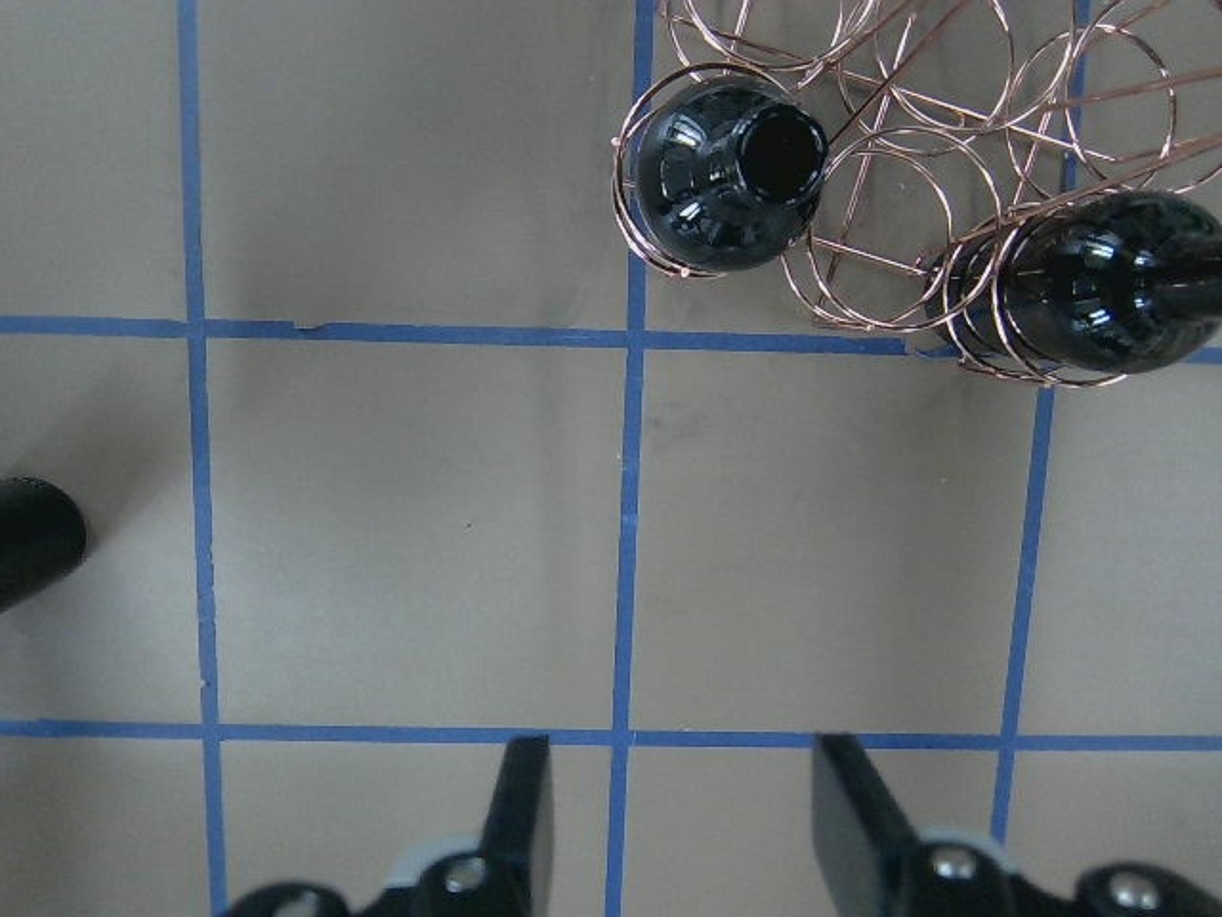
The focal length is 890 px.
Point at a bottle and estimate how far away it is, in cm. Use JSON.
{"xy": [728, 163], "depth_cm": 24.7}
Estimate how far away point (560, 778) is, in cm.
54.0
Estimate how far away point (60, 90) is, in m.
0.473
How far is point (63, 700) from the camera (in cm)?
52.6
